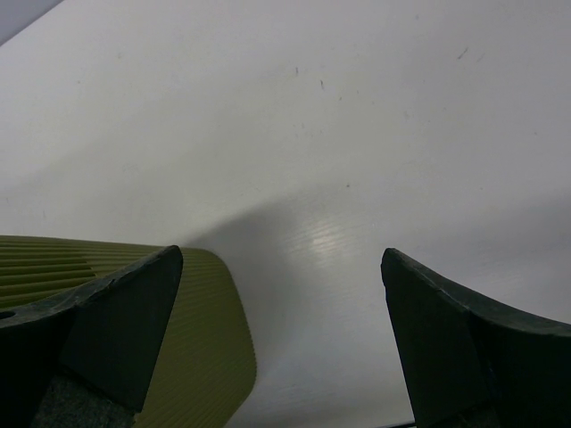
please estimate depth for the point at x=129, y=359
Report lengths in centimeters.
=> 10.5 centimeters.
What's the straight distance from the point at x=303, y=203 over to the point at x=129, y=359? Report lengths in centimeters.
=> 30.2 centimeters.
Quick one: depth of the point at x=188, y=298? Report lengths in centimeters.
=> 31.3 centimeters.
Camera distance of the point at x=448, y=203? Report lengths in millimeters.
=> 348 millimeters.
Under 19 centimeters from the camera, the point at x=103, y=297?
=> Yes.
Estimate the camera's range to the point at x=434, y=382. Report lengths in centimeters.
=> 9.4 centimeters.
